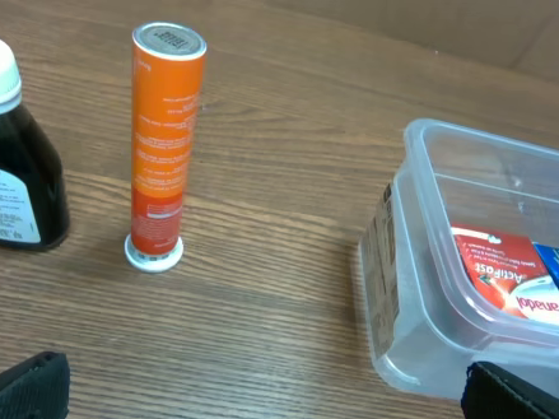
> How far does the hand need to go straight ahead to be even with the dark brown bottle in mm?
About 107 mm.
> How far does the hand need to go straight ahead to be even with the orange tube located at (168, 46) in mm?
About 95 mm.
> How far does the hand need to go straight ahead to be even with the container located at (480, 178) in mm?
About 173 mm.
> Operator question: how far should I jog the arm left/right and up/down to center on the dark brown bottle in mm?
Left 117 mm and up 18 mm.
> how much left or right till im lined up with the orange tube
Report lengths in mm.
Left 35 mm.
